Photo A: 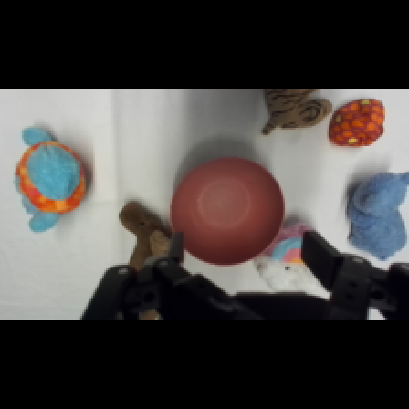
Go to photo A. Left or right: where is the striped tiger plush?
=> right
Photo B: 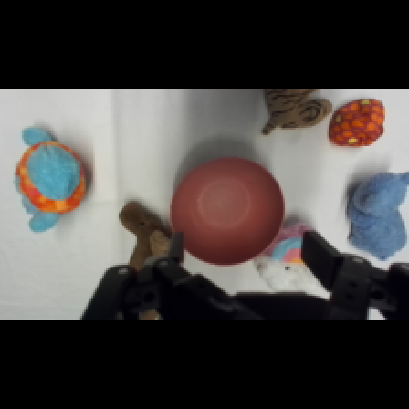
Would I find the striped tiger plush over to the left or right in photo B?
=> right
